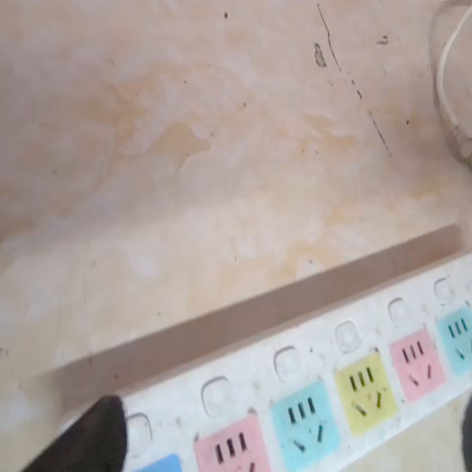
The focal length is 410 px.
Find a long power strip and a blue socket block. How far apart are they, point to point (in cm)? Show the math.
Long power strip: at (251, 425), depth ≈ 21.3 cm
Blue socket block: at (304, 415), depth ≈ 22.4 cm
Difference in the image plane ≈ 2.8 cm
Depth difference = 22.4 − 21.3 = 1.1 cm
Total distance = √(difference in the image plane² + depth difference²) = √(2.8² + 1.1²) = 3.0 cm
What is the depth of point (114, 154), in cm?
26.0
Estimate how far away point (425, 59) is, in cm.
40.5
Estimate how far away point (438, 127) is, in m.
0.38
